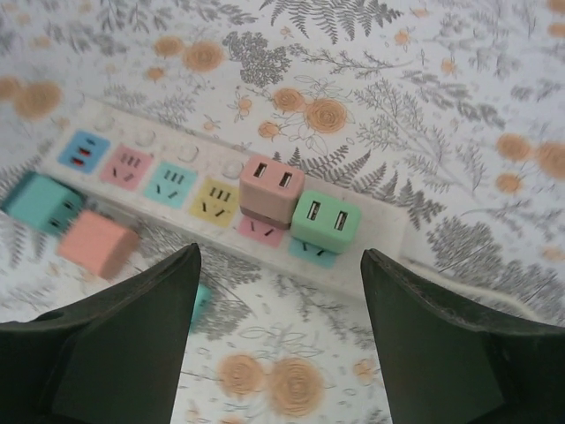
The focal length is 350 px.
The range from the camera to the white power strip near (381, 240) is 10.2 inches.
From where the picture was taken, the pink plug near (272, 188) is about 8.8 inches away.
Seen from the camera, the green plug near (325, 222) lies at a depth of 8.5 inches.
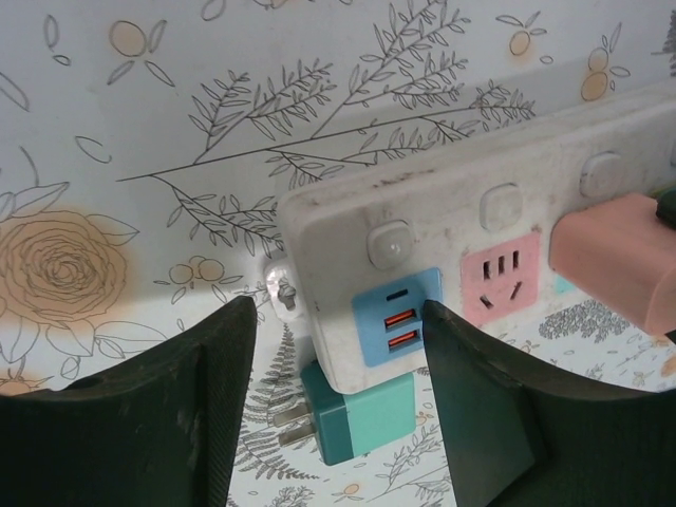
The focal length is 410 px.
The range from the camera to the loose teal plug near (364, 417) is 6.8 inches.
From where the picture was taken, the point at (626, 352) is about 10.1 inches away.
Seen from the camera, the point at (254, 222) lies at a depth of 5.9 inches.
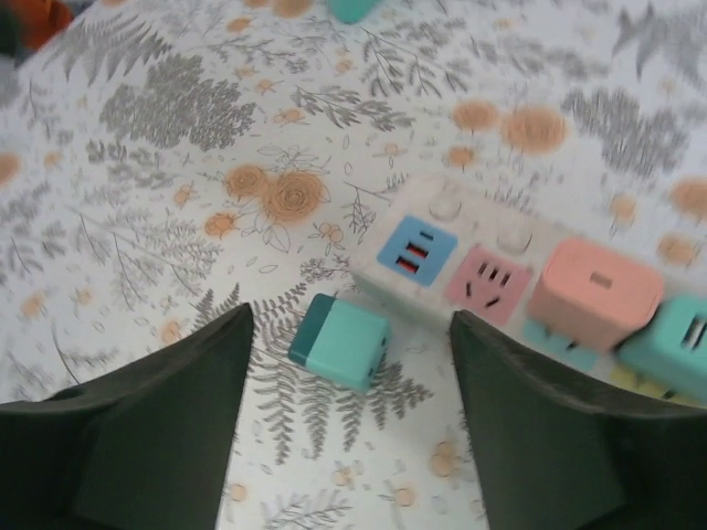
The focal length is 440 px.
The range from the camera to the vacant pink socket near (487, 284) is 8.8 inches.
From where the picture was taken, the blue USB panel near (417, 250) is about 9.5 inches away.
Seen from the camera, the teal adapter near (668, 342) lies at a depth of 6.1 inches.
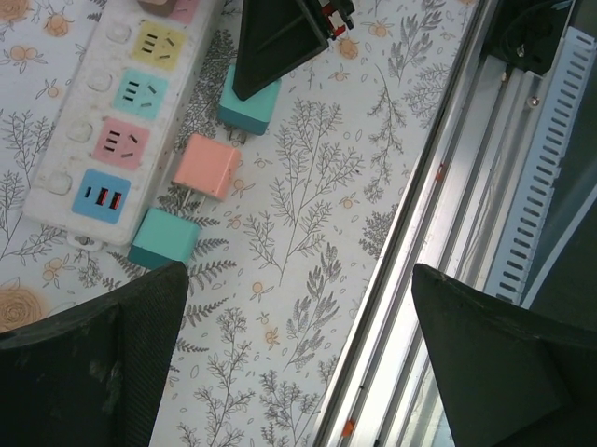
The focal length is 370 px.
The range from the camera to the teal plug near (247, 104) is 11.5 inches.
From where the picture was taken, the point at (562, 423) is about 2.6 inches away.
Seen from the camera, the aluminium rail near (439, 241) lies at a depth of 13.2 inches.
